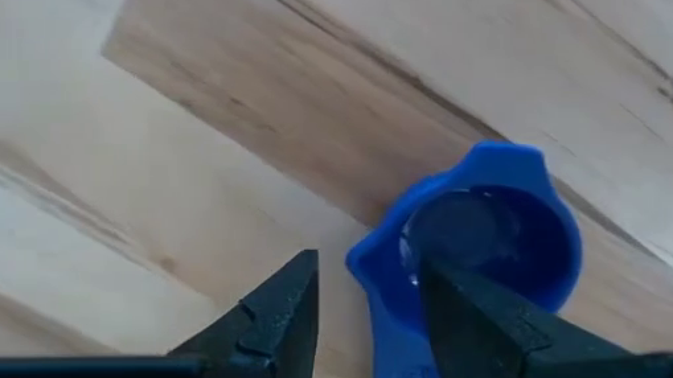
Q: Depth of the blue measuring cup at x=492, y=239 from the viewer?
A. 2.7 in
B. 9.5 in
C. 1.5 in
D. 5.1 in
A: D
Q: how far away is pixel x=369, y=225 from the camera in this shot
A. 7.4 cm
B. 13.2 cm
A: B
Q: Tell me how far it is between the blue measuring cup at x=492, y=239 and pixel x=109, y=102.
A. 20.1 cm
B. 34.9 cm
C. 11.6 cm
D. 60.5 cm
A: C
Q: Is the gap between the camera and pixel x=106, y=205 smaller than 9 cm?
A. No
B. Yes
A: A
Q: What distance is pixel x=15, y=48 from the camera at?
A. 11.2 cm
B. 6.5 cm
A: A
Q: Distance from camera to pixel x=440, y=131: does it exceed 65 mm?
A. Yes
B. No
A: A
